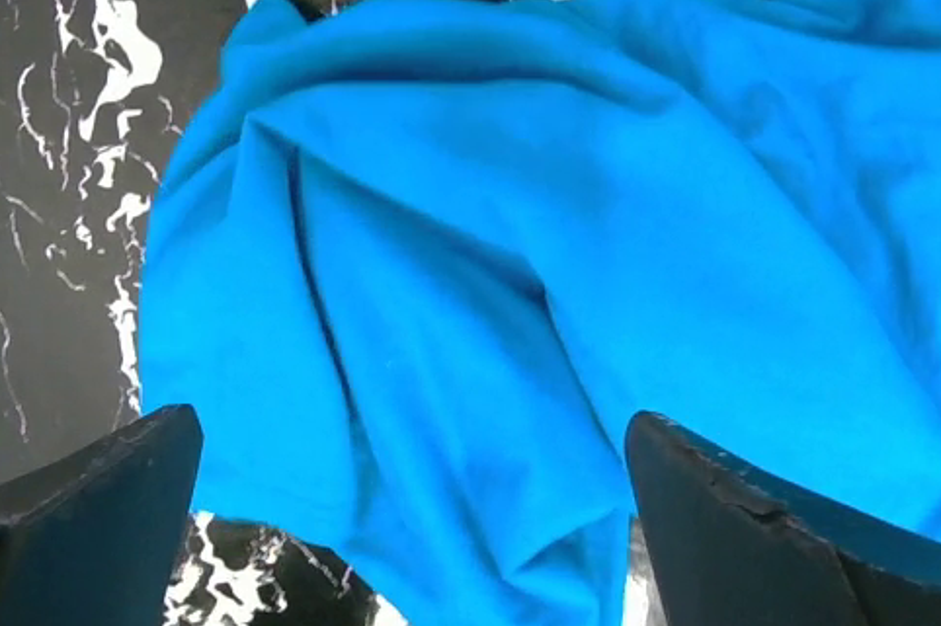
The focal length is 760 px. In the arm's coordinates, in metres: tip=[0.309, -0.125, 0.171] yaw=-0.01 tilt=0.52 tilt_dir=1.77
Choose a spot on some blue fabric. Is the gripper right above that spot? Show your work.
Blue fabric: at (465, 233)
Going straight down, the gripper lands at: (457, 268)
Offset right in the picture ≈ 0.002 m
Offset up in the picture ≈ 0.012 m
Picture right, in the arm's axes = (cos(yaw), sin(yaw)) = (cos(-0.01), sin(-0.01)) = (1.000, -0.010)
Picture up, in the arm's axes = (-sin(yaw), cos(yaw)) = (0.010, 1.000)
Move = offset right * picture right + offset up * picture up = 0.002 * (1.000, -0.010) + 0.012 * (0.010, 1.000) = (0.002, 0.012) m
Goal = tip + move = (0.309, -0.125) + (0.002, 0.012) = (0.311, -0.113) m
Length of the move = sqrt(0.002^2 + 0.012^2) = 0.012 m
Lined up (within 0.02 m)? 0.012 < 0.02, so yes
